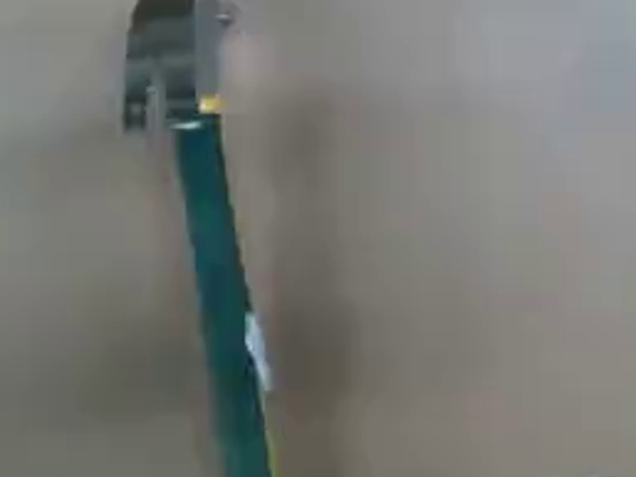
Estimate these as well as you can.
direct distance the hammer at <221, 344>–the spot at <629, 134>:
7 inches
the spot at <201, 468> / the spot at <258, 470> distance:
2 inches
lens-to-hammer at <221, 344> distance:
14 inches
the spot at <629, 134> depth:
15 inches
direct distance the spot at <587, 263>–the spot at <454, 23>:
4 inches
the spot at <508, 443> range from camera:
16 inches
the spot at <360, 132> camera range:
15 inches
the spot at <258, 470> z-depth:
15 inches
